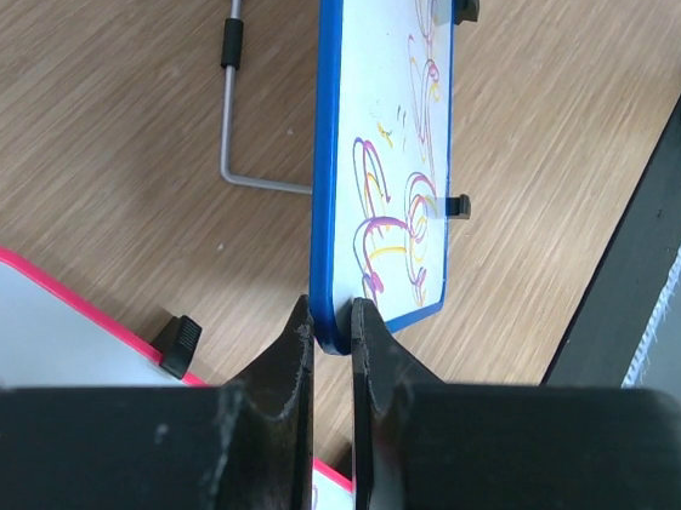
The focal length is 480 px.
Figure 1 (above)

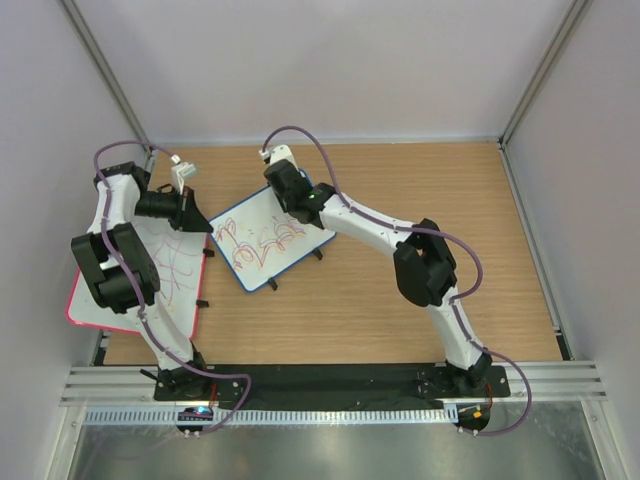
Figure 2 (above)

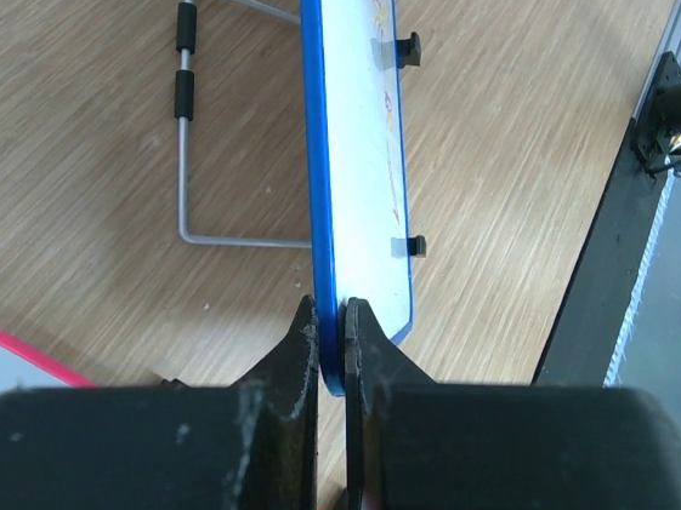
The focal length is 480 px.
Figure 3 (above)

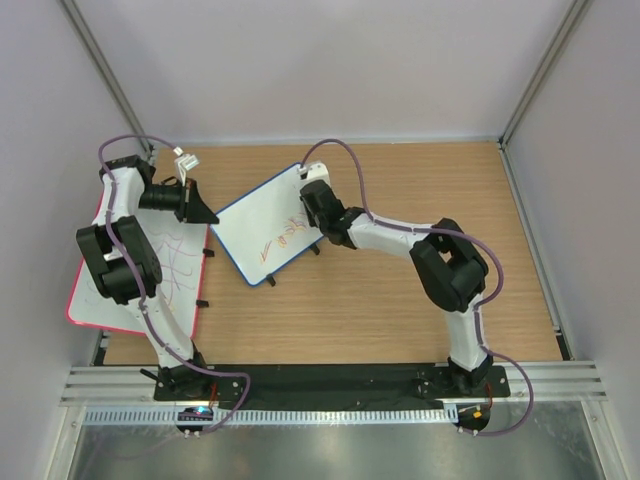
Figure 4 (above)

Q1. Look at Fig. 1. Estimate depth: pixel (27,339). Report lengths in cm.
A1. 19.1

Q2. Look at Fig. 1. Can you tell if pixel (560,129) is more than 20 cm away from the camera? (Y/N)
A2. Y.

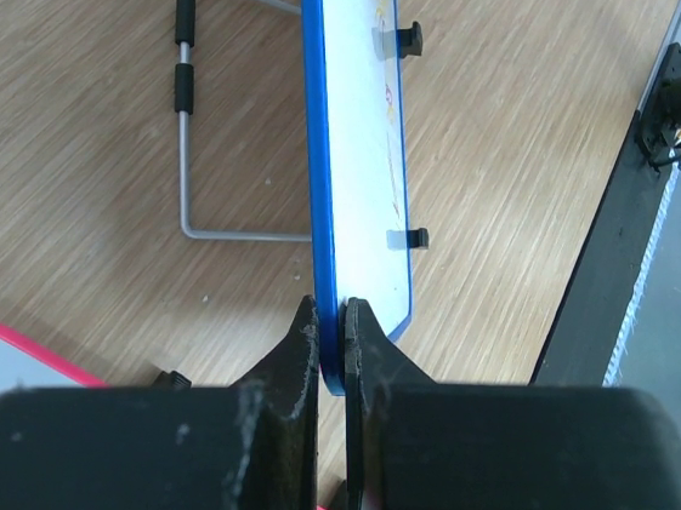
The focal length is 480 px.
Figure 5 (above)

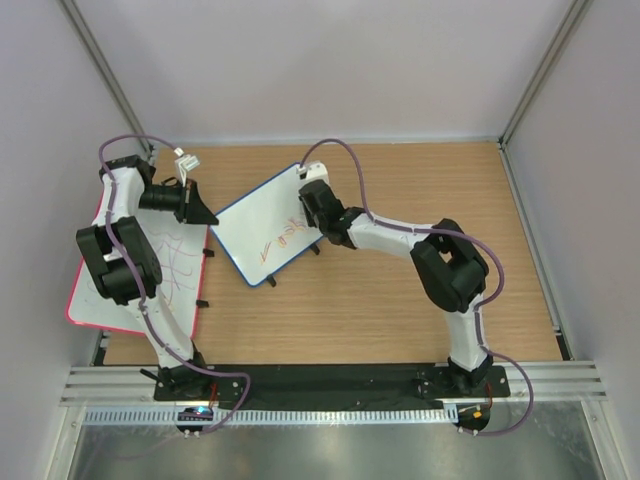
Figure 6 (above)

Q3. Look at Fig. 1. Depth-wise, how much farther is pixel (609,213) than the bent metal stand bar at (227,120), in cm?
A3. 21.0

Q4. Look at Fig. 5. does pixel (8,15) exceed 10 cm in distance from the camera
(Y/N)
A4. Y.

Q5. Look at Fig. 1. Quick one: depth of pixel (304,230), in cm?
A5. 29.5

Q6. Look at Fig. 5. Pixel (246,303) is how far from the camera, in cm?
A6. 28.9

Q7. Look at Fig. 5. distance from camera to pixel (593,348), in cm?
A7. 50.6

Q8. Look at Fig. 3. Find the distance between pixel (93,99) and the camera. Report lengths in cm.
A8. 24.7

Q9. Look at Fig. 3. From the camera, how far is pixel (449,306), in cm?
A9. 39.0

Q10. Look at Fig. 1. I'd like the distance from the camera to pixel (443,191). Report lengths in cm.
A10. 26.9

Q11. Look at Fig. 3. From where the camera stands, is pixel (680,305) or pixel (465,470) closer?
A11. pixel (465,470)

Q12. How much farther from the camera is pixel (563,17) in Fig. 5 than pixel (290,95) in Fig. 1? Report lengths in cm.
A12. 21.7

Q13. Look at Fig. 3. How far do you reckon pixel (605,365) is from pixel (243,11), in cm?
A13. 50.3

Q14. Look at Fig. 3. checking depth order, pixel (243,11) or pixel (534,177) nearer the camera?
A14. pixel (243,11)

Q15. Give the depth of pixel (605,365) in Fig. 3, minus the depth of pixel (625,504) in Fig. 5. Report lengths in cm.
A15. 49.3

